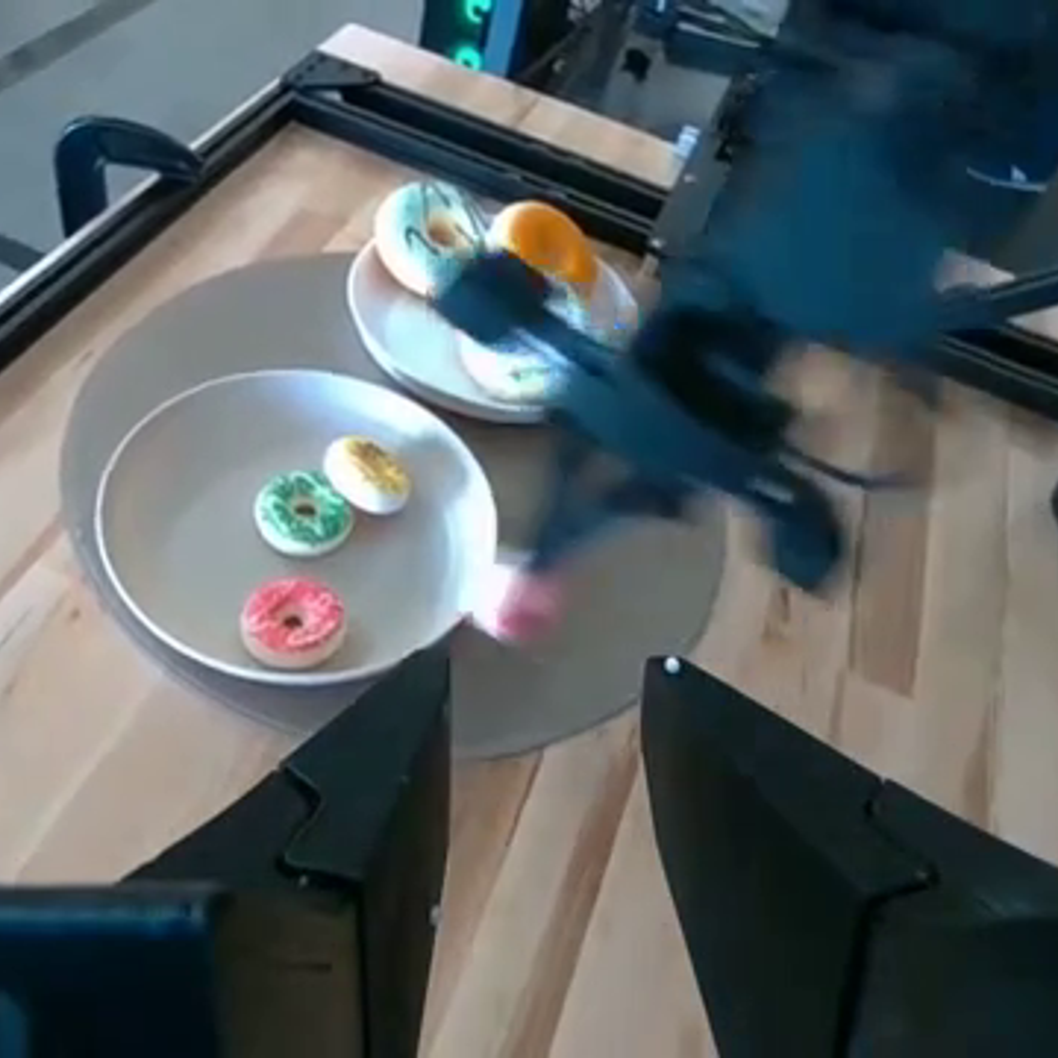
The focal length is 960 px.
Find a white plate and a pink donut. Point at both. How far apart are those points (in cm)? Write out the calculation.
White plate: pixel (248, 427), depth ≈ 53.1 cm
Pink donut: pixel (292, 621), depth ≈ 45.1 cm
Difference across the image ≈ 10.9 cm
Depth difference = 53.1 - 45.1 = 8.0 cm
Distance = sqrt(difference across the image^2 + depth difference^2) = sqrt(10.9^2 + 8.0^2) = 13.5 cm
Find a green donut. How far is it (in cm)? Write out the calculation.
Pixel: (307, 518)
Edge pixels: (269, 482), (334, 547)
Span in the image = sqrt((334 - 269)^2 + (547 - 482)^2) = 92 px
Actual span ≈ 4.9 cm
Distance = focal length * actual span / span in the image = 960 * 4.9 / 92 = 51.1 cm
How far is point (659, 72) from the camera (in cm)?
227.0
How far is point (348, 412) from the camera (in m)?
0.547
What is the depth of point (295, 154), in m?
0.742
